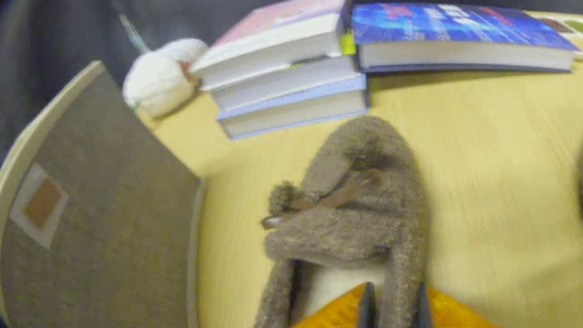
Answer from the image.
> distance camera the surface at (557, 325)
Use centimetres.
Approximately 10.2 cm.
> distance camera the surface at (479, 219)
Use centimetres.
Approximately 17.6 cm.
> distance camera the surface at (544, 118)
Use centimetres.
Approximately 20.9 cm.
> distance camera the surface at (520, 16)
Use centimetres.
Approximately 29.5 cm.
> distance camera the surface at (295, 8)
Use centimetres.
Approximately 39.0 cm.
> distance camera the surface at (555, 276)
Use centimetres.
Approximately 12.4 cm.
